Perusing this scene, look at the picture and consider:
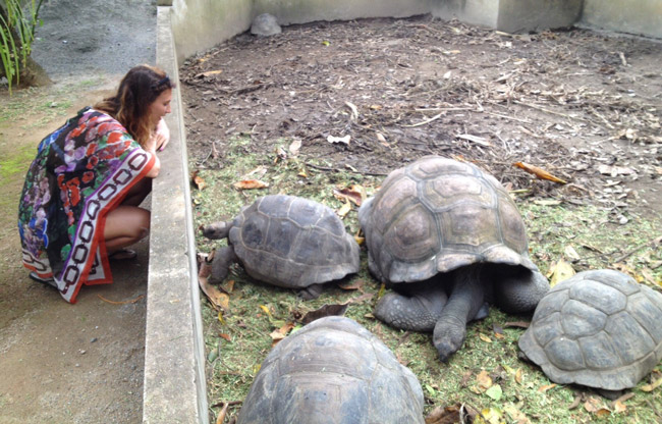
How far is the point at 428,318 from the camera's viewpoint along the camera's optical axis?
3.19 m

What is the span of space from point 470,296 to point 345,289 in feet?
2.82

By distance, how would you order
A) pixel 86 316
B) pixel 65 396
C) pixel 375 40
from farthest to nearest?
pixel 375 40 > pixel 86 316 > pixel 65 396

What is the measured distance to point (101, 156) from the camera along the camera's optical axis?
3094 mm

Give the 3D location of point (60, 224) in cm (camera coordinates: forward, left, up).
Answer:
(311, 167, -8)

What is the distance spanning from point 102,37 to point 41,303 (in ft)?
22.5

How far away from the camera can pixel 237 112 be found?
6309mm

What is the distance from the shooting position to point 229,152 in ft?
17.8

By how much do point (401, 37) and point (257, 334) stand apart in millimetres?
7129

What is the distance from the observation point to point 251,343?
3.13 meters

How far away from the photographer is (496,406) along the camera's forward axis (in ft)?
9.02

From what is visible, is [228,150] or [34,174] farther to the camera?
[228,150]

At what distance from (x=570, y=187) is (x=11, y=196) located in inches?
193

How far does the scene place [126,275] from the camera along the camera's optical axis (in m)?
3.48

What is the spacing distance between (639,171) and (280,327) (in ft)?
12.4

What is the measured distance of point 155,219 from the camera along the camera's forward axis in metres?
3.01

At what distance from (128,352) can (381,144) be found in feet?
11.2

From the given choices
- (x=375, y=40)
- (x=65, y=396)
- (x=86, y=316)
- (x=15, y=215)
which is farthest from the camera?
(x=375, y=40)

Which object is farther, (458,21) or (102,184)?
(458,21)

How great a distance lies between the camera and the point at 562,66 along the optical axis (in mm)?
7355

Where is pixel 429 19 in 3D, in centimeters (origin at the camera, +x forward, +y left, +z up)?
(985, -192, 374)

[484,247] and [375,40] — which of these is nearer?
[484,247]

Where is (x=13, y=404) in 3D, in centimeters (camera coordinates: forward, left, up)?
(254, 160, -97)
